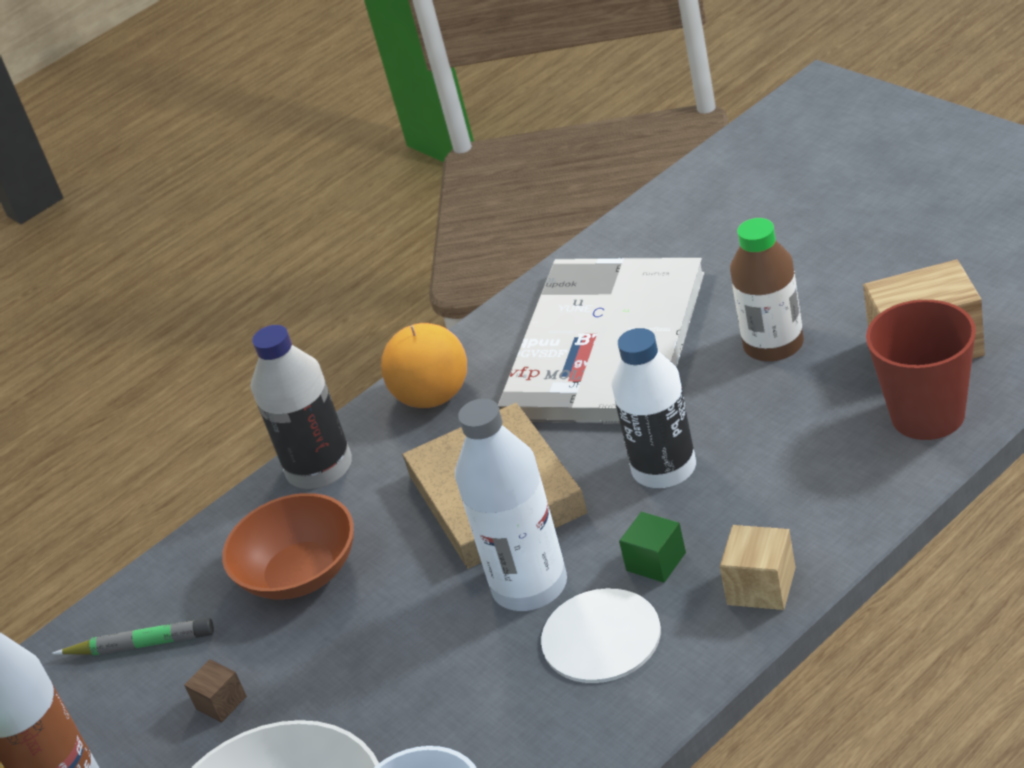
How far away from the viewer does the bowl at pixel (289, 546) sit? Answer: 5.0 ft
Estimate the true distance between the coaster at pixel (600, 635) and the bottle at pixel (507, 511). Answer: 0.4 ft
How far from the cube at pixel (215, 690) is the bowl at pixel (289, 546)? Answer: 0.6 ft
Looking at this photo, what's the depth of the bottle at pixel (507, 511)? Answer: 4.4 ft
